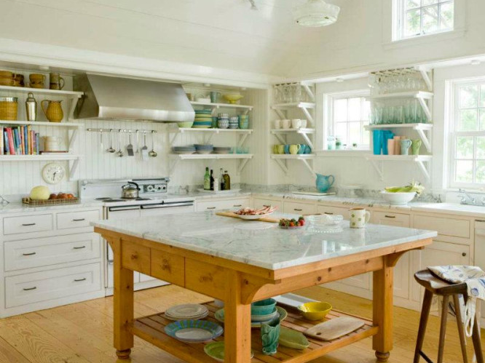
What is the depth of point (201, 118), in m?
6.316
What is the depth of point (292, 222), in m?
3.469
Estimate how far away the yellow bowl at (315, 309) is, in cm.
382.2
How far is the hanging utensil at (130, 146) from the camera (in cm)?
593.8
